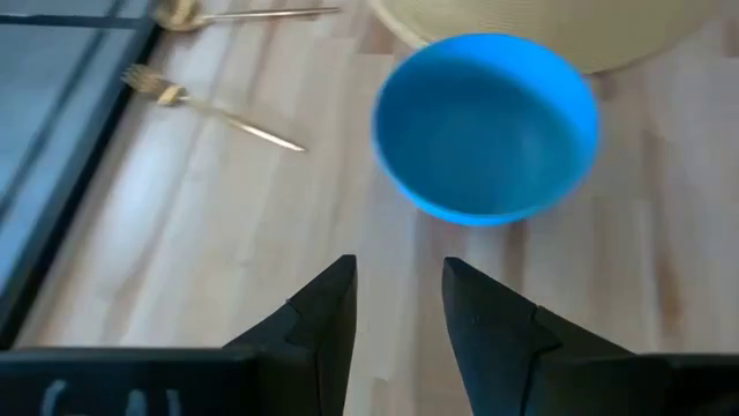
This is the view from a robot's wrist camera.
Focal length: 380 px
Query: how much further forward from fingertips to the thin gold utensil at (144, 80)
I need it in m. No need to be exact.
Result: 0.33 metres in the pointing direction.
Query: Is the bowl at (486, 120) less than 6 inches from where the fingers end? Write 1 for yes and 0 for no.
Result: 0
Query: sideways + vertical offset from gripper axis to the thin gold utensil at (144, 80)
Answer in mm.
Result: The gripper should go 257 millimetres left and 53 millimetres up.
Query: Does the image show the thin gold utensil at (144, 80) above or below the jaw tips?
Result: The thin gold utensil at (144, 80) appears above the jaw tips in the image.
